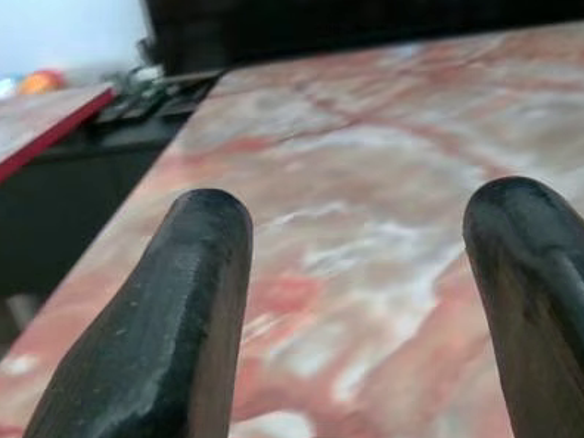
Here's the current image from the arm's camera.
**what depth is the spot at (353, 183) at
Round it.**
Roughly 0.47 m.

**What distance separates the spot at (303, 275) from the camera? Round it.**
Roughly 0.36 m.

**Work out how far the spot at (319, 400) is from the spot at (165, 229). Round it.**
Roughly 0.20 m.

**depth check: the spot at (509, 160) beyond the spot at (319, 400)? Yes or no?**
Yes.

**what depth is the spot at (339, 248) at
Round it.**
Roughly 0.38 m.

